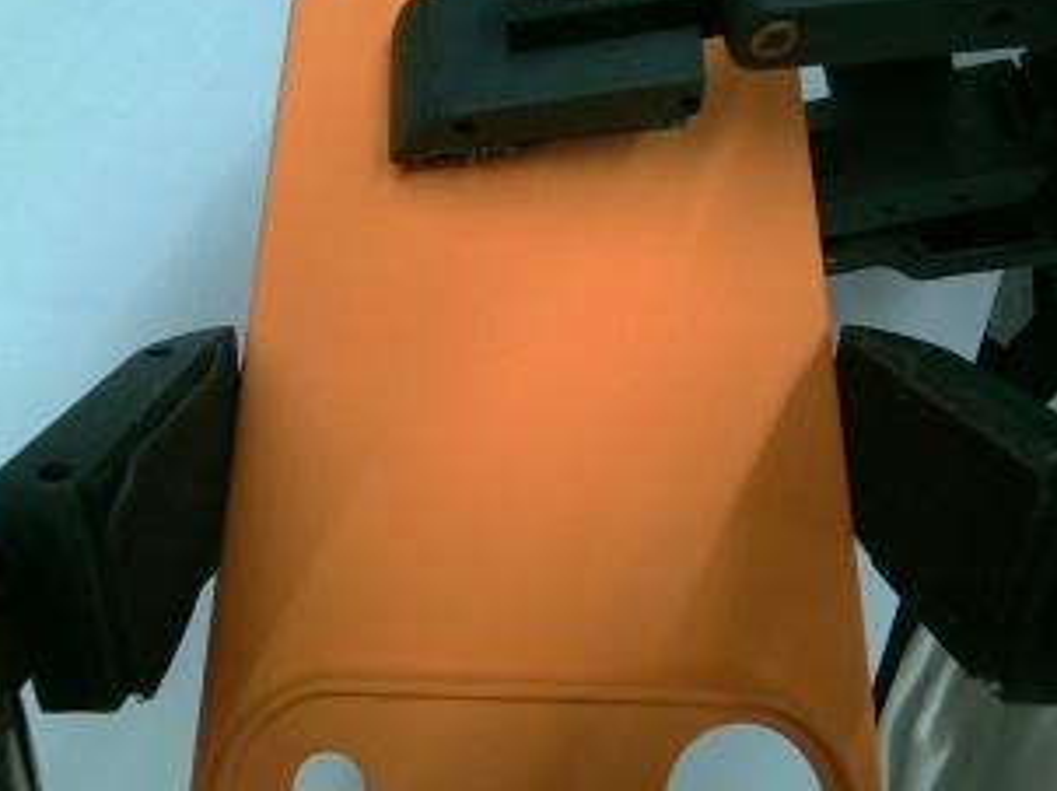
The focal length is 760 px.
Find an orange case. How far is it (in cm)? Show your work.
Position in the image: (540, 572)
Opposite edges: (246, 371), (831, 371)
Size in the image = 831 - 246 = 585 px
True size ≈ 6.9 cm
Depth = focal length × true size / size in the image = 760 × 6.9 / 585 = 9.0 cm
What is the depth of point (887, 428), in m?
0.083
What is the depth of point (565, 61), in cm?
8.8
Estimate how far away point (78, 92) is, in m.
0.206
